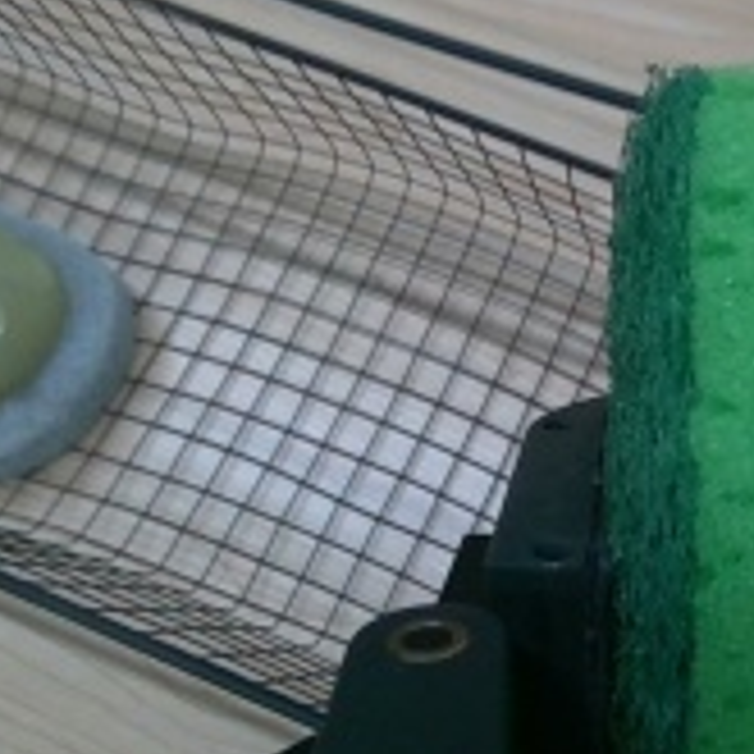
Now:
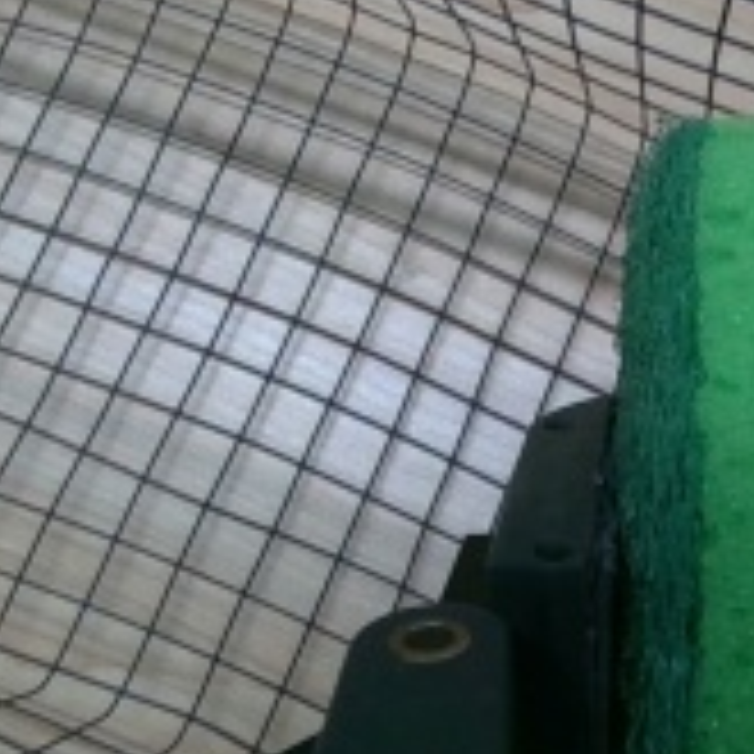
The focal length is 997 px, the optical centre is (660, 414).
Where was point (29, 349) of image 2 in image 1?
[270, 418]
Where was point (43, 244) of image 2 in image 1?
[281, 353]
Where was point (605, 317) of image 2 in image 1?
hidden
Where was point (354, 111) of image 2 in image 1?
[479, 273]
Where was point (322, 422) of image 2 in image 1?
[453, 467]
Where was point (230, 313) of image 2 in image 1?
[396, 399]
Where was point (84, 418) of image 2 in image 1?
[303, 461]
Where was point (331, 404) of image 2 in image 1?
[459, 456]
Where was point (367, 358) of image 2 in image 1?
[483, 428]
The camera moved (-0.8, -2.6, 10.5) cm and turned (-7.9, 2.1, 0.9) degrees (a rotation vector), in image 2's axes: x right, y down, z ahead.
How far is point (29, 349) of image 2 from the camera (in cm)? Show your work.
Same point in image 1: (270, 418)
Lens distortion: small
Without the rotation = (270, 418) rotated by (7.9, -2.1, -0.9) degrees = (223, 285)
Parallax in x = 223 − 29 = 194 px
Pixels from centre = 223 − 660 = -437 px
Depth = (focal length × move right − pixels from centre × move ahead) / parallax = (997 × (-0.8) − (-437) × 10.5) / 194 = (-797.6 − (-4588.5)) / 194 = 3790.9 / 194 = 19.5 cm
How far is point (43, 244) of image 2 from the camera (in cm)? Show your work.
Same point in image 1: (281, 353)
Lens distortion: small
Without the rotation = (281, 353) rotated by (7.9, -2.1, -0.9) degrees = (229, 217)
Parallax in x = 229 − 43 = 186 px
Pixels from centre = 229 − 660 = -431 px
Depth = (focal length × move right − pixels from centre × move ahead) / parallax = (997 × (-0.8) − (-431) × 10.5) / 186 = (-797.6 − (-4525.5)) / 186 = 3727.9 / 186 = 20.0 cm
